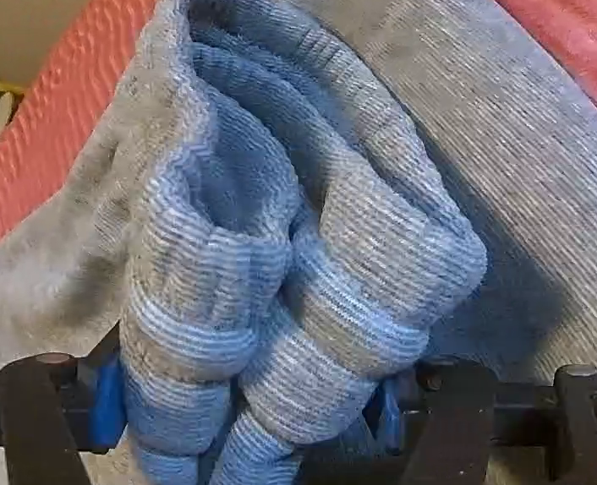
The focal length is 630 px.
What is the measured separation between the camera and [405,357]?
105 millimetres

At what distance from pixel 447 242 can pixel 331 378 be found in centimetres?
3.0

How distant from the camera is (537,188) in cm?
14.5

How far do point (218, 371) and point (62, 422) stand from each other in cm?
3.2

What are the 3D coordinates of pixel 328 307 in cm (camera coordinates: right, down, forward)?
(0.5, 1.1, 10.6)

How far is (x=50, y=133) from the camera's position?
0.507 m

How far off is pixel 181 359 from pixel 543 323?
8.3 cm

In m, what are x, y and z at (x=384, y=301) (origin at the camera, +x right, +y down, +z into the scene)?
(0.014, 0.010, 0.105)

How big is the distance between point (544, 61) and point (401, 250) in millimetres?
87

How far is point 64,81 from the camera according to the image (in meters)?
0.526

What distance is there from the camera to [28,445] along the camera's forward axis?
0.234 feet

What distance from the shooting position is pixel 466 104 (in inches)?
6.52

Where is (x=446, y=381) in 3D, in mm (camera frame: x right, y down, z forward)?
(23, 21, 94)

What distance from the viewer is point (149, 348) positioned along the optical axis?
4.09 inches

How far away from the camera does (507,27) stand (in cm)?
16.6

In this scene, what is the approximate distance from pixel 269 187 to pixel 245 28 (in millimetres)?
50

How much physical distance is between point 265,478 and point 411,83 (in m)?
0.120

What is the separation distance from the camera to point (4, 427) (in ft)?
0.248
